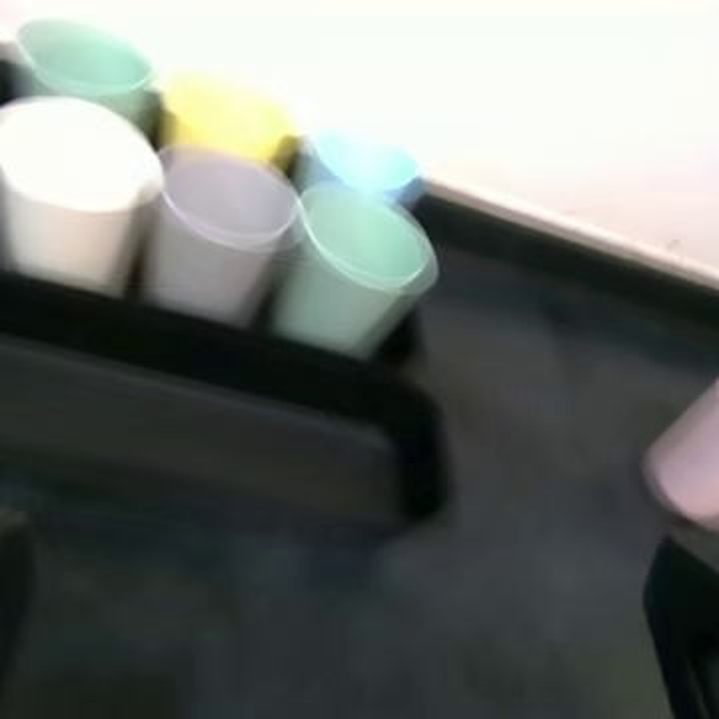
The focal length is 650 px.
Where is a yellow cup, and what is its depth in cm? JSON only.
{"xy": [224, 116], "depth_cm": 39.0}
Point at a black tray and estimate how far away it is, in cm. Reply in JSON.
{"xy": [214, 426], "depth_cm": 34.4}
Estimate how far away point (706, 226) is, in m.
0.52
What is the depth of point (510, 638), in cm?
32.7
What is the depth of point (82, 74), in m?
0.38
